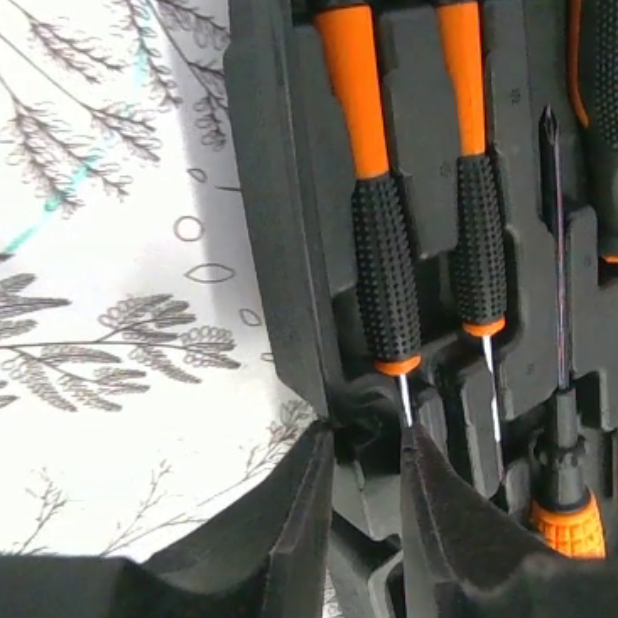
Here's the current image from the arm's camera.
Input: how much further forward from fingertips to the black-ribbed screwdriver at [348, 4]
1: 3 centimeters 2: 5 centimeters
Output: 2
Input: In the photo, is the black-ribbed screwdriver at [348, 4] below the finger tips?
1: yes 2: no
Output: 2
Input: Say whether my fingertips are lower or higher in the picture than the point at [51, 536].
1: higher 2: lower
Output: 1
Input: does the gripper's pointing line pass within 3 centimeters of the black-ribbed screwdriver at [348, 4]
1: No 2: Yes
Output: 1
